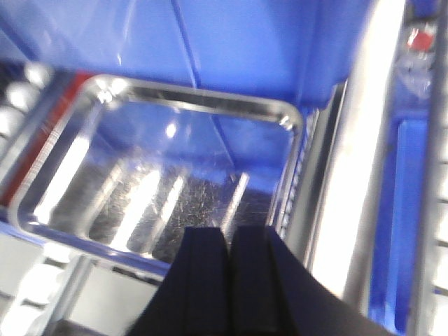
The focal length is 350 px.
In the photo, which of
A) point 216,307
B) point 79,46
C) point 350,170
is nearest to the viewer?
point 216,307

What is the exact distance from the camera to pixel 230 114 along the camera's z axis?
0.34 metres

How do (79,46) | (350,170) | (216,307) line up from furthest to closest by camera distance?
(79,46) → (350,170) → (216,307)

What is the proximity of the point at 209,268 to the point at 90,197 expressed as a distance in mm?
272

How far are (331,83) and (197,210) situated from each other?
6.21 inches

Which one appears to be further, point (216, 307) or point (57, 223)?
point (57, 223)

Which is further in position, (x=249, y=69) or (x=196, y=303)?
(x=249, y=69)

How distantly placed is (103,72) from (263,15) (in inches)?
7.98

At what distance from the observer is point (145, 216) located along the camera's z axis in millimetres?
309

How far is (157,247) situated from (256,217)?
88 millimetres

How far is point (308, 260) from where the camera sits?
0.25 metres

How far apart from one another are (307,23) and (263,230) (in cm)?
17.9

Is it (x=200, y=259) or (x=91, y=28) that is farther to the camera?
(x=91, y=28)

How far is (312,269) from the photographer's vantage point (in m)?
0.24

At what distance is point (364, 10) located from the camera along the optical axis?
0.22 metres

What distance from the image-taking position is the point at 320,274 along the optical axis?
0.24 meters

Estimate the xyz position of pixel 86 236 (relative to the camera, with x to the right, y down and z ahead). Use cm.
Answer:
(-12.2, 7.1, 31.0)

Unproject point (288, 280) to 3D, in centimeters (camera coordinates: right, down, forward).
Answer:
(1.6, 3.0, 8.4)

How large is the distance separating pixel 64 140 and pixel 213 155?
0.502 ft

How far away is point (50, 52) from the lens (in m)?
0.37

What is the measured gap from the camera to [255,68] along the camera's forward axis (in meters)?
0.30

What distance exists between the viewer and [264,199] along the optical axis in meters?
0.32

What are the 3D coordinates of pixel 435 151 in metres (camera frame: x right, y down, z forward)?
(0.156, -0.004, 0.258)
